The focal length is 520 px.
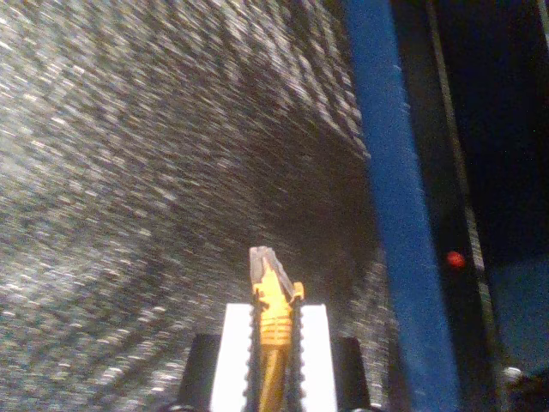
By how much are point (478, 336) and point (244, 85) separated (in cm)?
25.7

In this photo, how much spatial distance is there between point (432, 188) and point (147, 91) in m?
0.242

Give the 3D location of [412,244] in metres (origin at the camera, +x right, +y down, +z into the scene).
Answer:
(0.105, 0.032, 0.416)

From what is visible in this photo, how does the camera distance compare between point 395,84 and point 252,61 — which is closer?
point 252,61

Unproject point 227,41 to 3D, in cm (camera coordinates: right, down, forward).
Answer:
(-3.3, -10.1, 32.8)

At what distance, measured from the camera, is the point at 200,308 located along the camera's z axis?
299 millimetres

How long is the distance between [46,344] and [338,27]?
27.2cm

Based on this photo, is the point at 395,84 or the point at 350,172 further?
the point at 395,84

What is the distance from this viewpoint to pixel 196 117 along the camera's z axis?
31.3 cm

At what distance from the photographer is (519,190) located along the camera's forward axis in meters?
0.444

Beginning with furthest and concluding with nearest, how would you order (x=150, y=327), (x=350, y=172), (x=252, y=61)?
(x=350, y=172), (x=252, y=61), (x=150, y=327)

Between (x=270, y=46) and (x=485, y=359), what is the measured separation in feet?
0.922

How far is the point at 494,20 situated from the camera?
0.443 metres

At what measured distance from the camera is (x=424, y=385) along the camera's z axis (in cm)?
36.9

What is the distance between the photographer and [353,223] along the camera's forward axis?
0.357m

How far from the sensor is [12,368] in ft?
0.832

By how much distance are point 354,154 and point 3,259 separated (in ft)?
0.739

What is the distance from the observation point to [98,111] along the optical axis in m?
0.288

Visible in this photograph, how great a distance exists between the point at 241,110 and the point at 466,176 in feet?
0.639

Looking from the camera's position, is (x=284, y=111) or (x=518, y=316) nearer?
(x=284, y=111)

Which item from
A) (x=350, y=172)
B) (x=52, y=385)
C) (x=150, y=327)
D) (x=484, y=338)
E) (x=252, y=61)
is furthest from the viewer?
(x=484, y=338)

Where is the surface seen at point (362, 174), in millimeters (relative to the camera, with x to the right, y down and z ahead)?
(57, -21, 367)

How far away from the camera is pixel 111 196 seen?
28.5 cm
